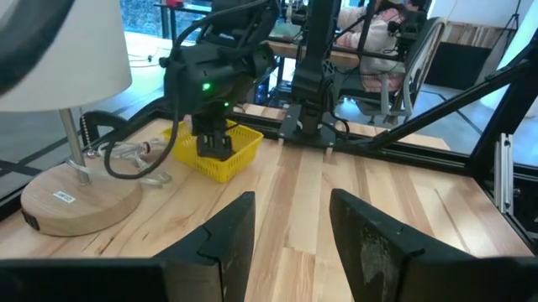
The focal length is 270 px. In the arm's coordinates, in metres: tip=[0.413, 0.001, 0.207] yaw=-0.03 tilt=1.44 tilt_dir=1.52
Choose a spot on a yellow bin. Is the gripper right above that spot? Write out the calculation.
Yellow bin: pixel (221, 170)
Going straight down, the gripper lands: below the picture
Offset right in the picture ≈ -0.074 m
Offset up in the picture ≈ 0.300 m
Picture right, in the arm's axes = (cos(yaw), sin(yaw)) = (cos(-0.03), sin(-0.03)) = (1.000, -0.030)
Picture up, in the arm's axes = (-sin(yaw), cos(yaw)) = (0.030, 1.000)
Move = offset right × picture right + offset up × picture up = -0.074 × (1.000, -0.030) + 0.300 × (0.030, 1.000) = (-0.065, 0.302) m
Goal = tip + move = (0.413, 0.001) + (-0.065, 0.302) = (0.348, 0.303) m
Distance to move = √((-0.065)² + 0.302²) = 0.309 m
Lined up (within 0.02 m)? 0.309 ≥ 0.02, so no
